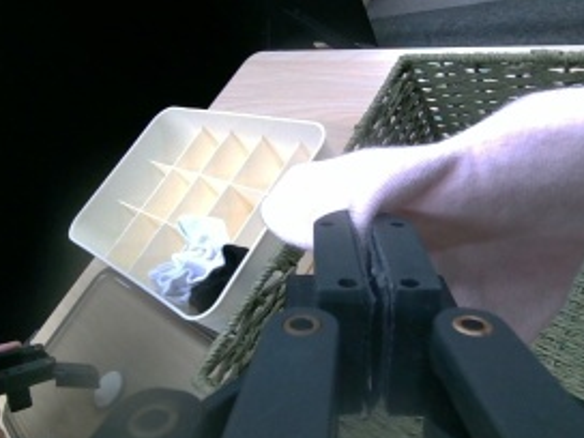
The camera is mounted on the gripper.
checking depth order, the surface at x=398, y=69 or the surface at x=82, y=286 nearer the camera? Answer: the surface at x=398, y=69
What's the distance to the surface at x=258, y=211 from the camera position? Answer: 439 millimetres
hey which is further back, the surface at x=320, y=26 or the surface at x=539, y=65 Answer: the surface at x=320, y=26
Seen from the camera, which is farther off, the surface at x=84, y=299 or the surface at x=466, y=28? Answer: the surface at x=466, y=28
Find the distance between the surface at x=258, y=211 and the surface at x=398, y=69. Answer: 184 millimetres
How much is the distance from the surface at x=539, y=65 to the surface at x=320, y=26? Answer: 1397 millimetres
